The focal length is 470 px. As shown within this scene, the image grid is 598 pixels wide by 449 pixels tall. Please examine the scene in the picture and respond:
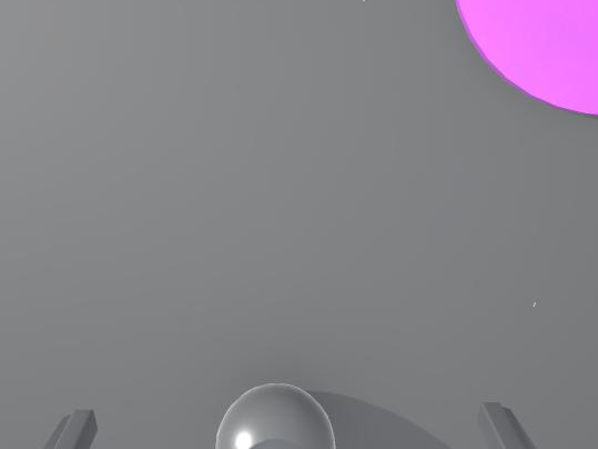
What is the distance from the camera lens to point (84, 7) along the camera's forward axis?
0.161 m

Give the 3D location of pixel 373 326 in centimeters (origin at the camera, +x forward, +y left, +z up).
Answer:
(16.9, -2.6, -3.6)

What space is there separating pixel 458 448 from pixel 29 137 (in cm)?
19.4

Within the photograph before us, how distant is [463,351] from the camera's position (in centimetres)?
16.6

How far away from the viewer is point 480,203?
0.156 metres

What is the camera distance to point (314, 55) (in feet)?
0.504

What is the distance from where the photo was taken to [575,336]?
160 mm

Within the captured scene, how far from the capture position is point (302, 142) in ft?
0.524

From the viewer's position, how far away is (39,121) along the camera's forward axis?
17.1 centimetres

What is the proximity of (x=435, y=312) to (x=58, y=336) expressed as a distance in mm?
145

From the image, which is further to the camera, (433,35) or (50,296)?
(50,296)

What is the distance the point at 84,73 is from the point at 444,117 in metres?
0.125

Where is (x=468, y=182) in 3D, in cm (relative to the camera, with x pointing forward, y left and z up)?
(15.5, -5.6, 1.4)

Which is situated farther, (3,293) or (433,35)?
(3,293)

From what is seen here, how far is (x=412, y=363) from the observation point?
0.556 feet

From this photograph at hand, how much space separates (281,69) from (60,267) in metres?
0.113
